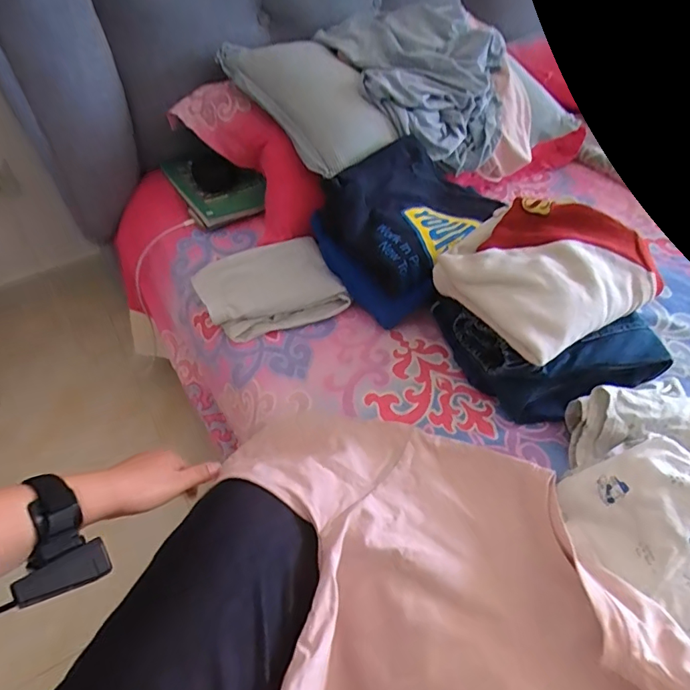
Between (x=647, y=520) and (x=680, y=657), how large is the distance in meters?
0.12

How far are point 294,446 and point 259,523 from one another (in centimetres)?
10.7

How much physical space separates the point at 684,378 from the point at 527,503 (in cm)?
30.6

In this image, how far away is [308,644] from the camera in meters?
0.42

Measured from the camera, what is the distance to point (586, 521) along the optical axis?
477mm

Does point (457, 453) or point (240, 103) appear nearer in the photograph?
point (457, 453)

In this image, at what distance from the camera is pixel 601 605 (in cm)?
39.6

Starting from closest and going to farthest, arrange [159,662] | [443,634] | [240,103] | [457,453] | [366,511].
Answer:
[159,662]
[443,634]
[366,511]
[457,453]
[240,103]

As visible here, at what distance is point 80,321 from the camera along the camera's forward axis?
47.69 inches

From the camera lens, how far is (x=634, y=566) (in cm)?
44.4

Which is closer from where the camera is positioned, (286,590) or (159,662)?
(159,662)

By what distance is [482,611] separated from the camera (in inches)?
17.08

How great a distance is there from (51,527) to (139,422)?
0.74 m

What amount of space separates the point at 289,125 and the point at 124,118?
0.24 metres

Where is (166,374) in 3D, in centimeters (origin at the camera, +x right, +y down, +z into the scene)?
(-39.3, 6.5, 108.9)

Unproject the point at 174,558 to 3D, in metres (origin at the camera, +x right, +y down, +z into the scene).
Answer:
(-0.159, 0.199, 0.462)

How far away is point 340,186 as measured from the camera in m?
0.63

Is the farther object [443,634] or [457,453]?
[457,453]

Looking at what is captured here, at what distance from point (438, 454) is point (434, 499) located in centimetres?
5.4

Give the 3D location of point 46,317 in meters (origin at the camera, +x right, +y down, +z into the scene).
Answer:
(-0.740, -0.069, 1.229)

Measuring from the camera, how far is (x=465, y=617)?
1.423 ft

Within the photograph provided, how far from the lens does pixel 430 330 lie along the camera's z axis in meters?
0.68

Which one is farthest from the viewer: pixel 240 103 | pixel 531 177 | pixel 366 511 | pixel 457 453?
pixel 531 177
